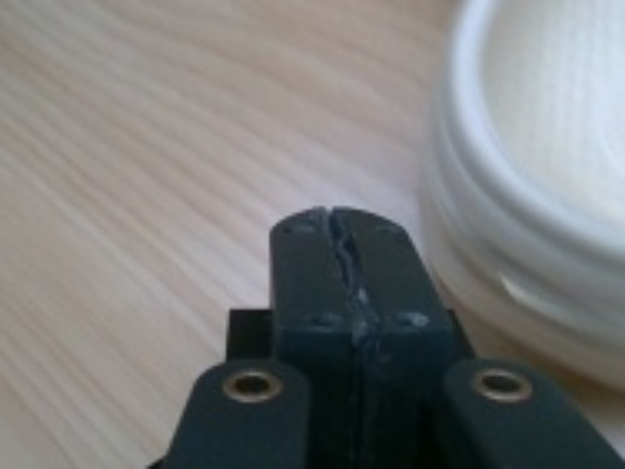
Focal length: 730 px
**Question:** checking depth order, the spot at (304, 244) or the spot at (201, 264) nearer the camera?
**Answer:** The spot at (304, 244).

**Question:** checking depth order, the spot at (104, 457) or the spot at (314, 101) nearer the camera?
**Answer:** The spot at (104, 457).

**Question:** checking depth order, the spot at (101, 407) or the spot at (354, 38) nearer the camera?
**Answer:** The spot at (101, 407).

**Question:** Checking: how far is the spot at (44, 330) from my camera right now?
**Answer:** Approx. 18.3 centimeters.

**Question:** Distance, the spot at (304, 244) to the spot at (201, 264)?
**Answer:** Approx. 9.0 centimeters.

